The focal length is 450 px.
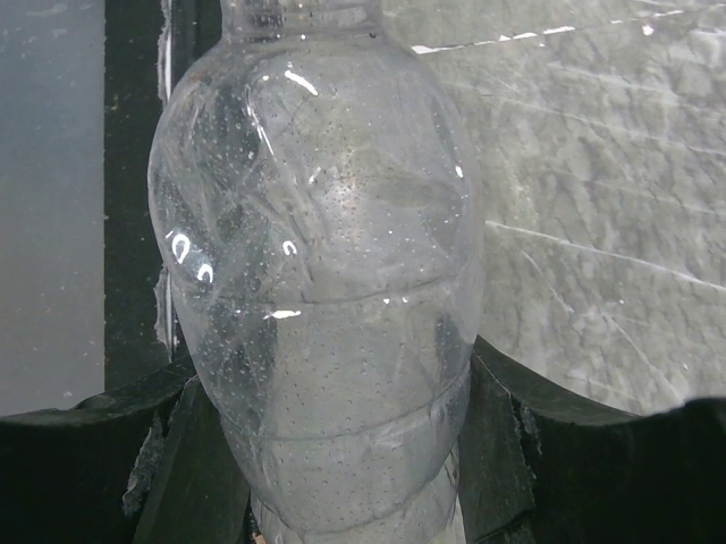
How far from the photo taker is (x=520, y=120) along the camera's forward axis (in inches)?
10.92

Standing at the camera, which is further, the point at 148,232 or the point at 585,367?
the point at 148,232

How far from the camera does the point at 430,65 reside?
0.291 metres

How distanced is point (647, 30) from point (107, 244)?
38.4cm

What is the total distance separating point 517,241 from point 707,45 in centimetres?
16.0

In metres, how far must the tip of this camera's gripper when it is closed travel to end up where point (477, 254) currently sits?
0.145

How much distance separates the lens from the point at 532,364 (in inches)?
10.28

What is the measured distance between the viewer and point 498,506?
7.4cm

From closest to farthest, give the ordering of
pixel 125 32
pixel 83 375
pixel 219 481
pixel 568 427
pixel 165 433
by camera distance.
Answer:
pixel 568 427, pixel 165 433, pixel 219 481, pixel 83 375, pixel 125 32

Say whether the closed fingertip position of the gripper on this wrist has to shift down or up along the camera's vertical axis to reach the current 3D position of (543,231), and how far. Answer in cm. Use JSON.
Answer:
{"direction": "up", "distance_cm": 4.1}

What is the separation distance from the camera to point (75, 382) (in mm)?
312

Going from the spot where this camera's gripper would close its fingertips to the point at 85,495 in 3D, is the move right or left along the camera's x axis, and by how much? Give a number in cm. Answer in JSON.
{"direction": "left", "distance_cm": 3.2}

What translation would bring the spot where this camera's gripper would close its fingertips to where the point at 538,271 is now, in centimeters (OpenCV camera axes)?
(10.5, -1.8, 11.7)

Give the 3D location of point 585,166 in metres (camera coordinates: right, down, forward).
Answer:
(0.129, -0.063, 0.267)

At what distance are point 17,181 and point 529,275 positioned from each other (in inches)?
15.04

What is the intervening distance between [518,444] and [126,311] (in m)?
0.313

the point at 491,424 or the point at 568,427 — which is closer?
the point at 568,427

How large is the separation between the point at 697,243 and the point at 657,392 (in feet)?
0.290

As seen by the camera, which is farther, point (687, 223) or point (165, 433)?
point (687, 223)

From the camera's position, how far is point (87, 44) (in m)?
0.340

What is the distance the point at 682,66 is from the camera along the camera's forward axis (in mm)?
263

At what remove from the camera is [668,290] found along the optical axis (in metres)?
0.252

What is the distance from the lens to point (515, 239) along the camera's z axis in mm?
271

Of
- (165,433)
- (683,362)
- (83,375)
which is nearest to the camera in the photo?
(165,433)

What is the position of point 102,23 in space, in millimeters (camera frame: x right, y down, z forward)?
(-207, -190, 340)

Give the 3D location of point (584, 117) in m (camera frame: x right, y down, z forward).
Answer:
(0.130, -0.093, 0.270)

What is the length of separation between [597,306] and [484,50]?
175 mm
